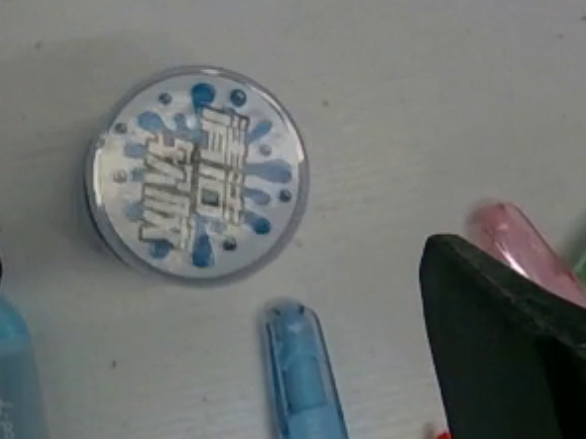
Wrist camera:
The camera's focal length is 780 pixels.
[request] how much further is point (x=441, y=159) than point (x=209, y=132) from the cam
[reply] About 9.8cm
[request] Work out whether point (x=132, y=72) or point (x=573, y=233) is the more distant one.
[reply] Point (x=573, y=233)
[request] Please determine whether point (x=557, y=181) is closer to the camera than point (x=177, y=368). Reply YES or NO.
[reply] NO
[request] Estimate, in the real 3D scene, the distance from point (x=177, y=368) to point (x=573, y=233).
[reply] About 17.3cm
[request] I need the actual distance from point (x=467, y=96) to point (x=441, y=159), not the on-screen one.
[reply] About 2.9cm
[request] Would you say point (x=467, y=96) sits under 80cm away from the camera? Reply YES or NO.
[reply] YES
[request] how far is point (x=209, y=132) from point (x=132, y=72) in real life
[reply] About 7.7cm
